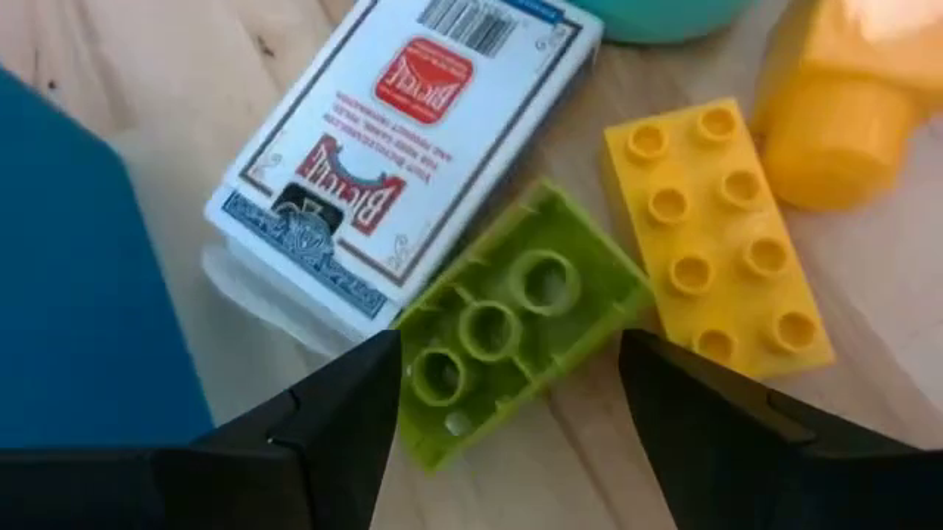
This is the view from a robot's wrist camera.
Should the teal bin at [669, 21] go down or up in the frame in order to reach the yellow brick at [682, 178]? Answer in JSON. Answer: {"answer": "down"}
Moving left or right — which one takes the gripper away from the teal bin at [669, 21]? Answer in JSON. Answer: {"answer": "left"}
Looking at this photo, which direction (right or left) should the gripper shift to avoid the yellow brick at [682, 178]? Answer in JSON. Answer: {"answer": "left"}
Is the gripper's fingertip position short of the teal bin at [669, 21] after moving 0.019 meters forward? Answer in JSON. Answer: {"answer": true}
